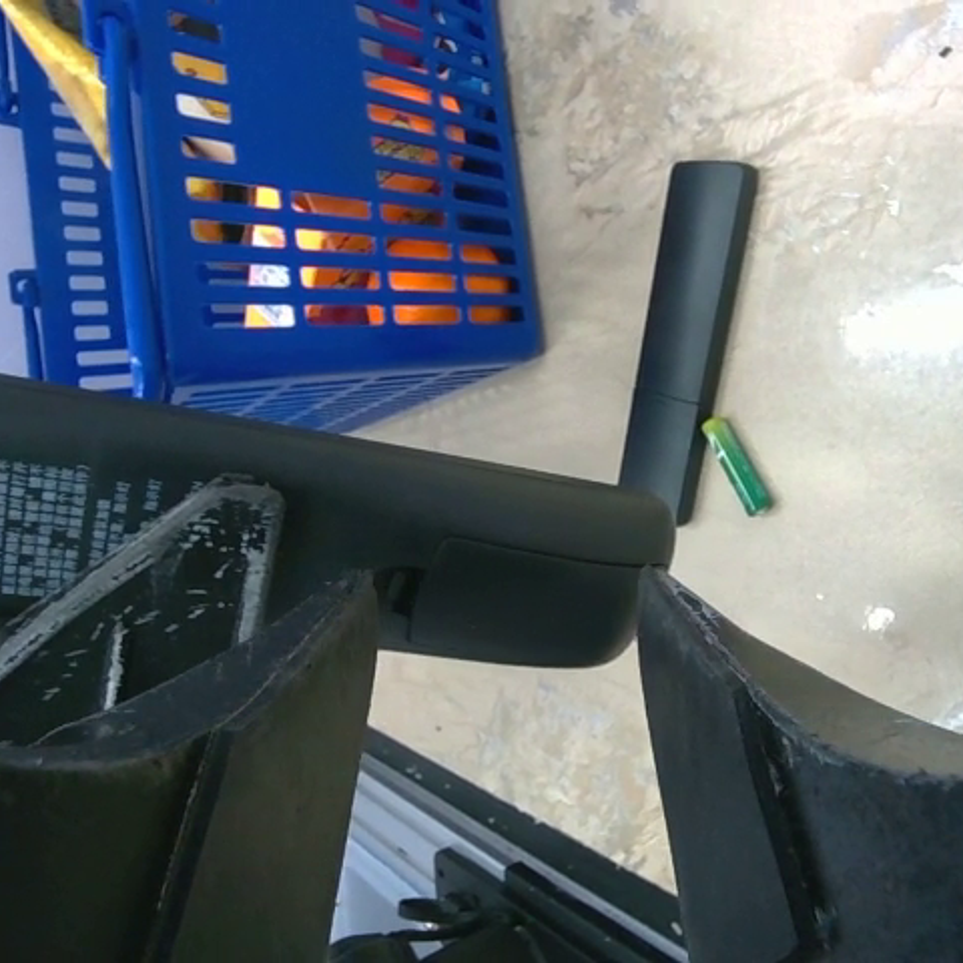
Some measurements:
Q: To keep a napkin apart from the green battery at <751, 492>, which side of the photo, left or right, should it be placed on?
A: left
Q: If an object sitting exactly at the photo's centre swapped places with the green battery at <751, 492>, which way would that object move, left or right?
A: right
